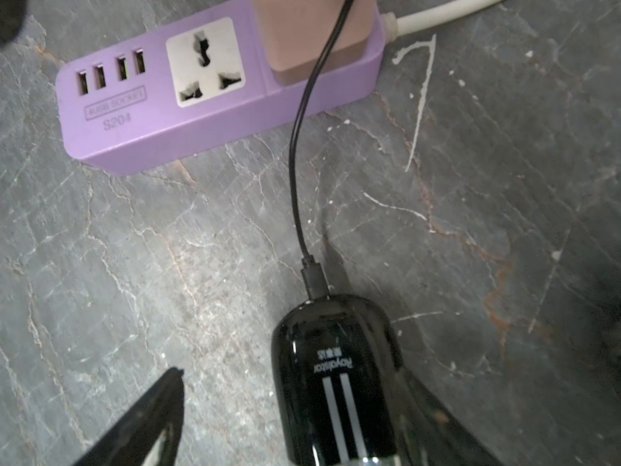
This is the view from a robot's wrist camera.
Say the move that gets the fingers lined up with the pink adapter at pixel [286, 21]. 3 mm to the left and 101 mm up
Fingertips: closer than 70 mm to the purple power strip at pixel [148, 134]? no
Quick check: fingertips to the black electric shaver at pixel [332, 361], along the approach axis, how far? ~13 mm
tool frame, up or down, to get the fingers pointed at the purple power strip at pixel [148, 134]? up
